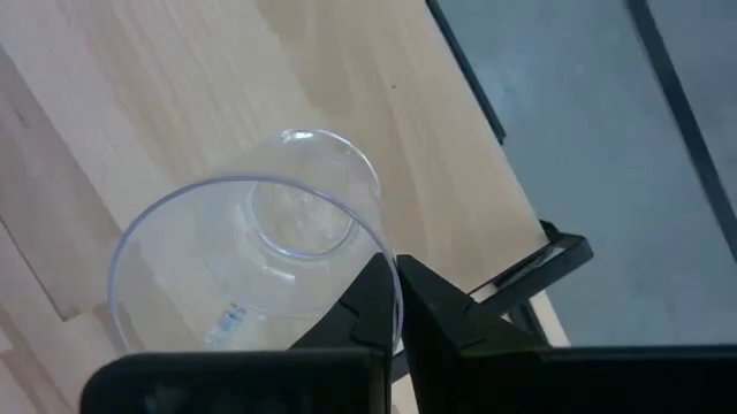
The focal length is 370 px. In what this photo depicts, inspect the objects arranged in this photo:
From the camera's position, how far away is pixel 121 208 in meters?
0.186

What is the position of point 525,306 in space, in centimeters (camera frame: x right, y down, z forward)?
(15.5, 9.8, 36.5)

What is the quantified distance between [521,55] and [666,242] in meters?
0.852

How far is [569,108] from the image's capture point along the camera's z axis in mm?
1255

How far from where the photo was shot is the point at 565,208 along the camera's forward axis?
1.268 meters

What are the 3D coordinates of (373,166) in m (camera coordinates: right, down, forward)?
(0.003, -0.022, 0.199)

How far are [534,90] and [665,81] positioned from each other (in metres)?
0.499

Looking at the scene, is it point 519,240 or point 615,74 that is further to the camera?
point 615,74

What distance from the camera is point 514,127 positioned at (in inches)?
48.35

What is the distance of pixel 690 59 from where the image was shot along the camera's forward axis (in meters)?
1.310

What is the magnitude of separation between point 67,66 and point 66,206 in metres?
0.191

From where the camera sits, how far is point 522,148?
4.053 feet

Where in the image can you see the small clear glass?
(249, 248)

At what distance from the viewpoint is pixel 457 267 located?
0.686ft

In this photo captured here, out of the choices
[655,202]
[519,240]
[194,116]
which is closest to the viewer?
[194,116]

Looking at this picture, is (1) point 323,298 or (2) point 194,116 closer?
(1) point 323,298

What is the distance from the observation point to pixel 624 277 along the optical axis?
1.316m

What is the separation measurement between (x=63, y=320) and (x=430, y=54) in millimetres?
368
